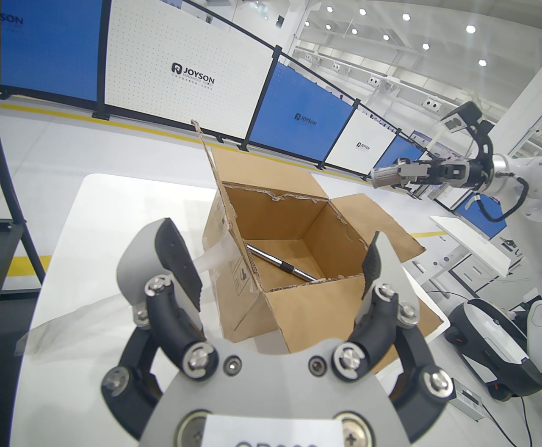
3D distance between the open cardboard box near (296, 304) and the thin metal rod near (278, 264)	25cm
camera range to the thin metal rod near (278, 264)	49cm
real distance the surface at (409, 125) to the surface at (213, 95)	538cm
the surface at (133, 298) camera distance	8cm
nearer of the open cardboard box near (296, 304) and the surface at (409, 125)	The open cardboard box near (296, 304)
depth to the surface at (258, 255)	49cm
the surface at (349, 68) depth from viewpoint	559cm
